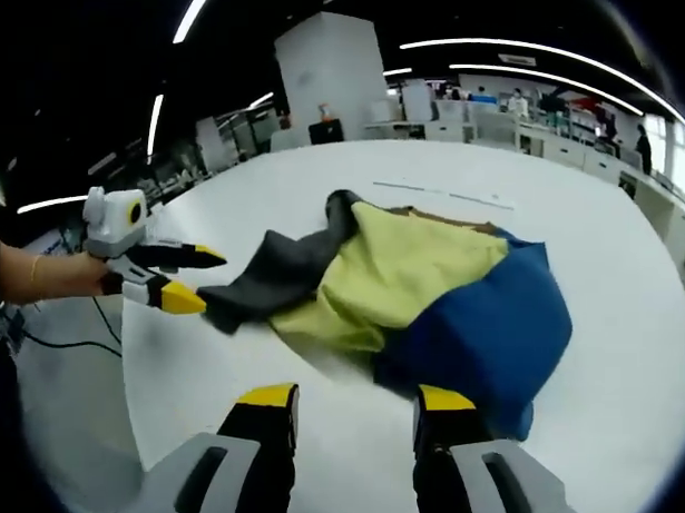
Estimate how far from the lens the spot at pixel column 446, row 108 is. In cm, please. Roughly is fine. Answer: about 179cm
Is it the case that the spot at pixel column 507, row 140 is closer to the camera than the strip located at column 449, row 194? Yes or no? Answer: no
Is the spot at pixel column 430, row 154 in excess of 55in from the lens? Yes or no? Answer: no
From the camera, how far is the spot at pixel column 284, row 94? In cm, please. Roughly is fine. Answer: about 293cm
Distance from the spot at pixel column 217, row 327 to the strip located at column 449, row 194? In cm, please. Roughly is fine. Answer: about 41cm
